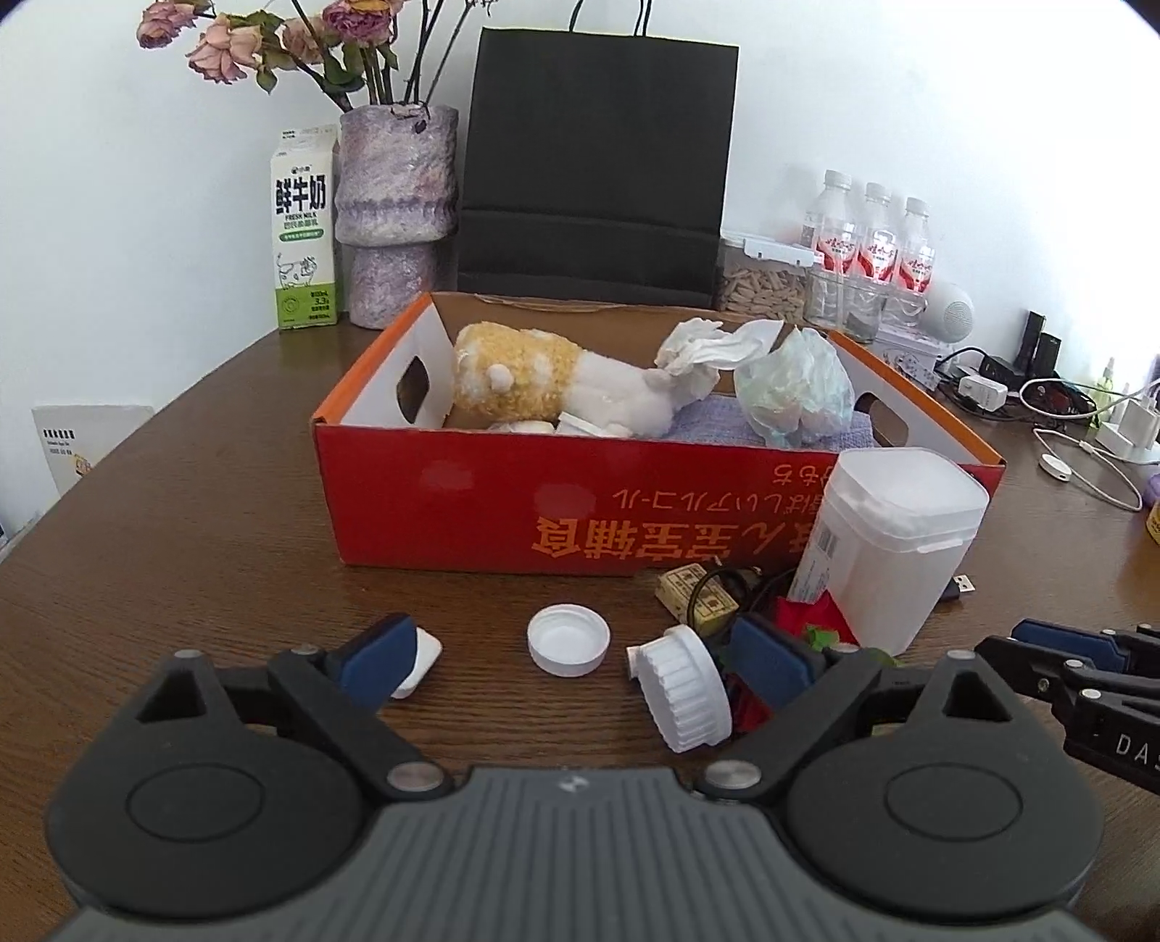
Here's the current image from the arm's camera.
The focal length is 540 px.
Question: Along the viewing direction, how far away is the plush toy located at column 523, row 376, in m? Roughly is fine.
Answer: Roughly 0.28 m.

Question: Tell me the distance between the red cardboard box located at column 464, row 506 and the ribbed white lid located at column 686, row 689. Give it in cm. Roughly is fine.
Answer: Roughly 11 cm.

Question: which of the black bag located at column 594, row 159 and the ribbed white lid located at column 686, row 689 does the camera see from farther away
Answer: The black bag.

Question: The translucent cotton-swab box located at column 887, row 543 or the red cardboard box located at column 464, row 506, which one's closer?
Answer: The translucent cotton-swab box.

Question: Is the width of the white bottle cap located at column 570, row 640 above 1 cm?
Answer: Yes.

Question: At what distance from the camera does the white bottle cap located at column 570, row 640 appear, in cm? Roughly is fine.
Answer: Roughly 19 cm.

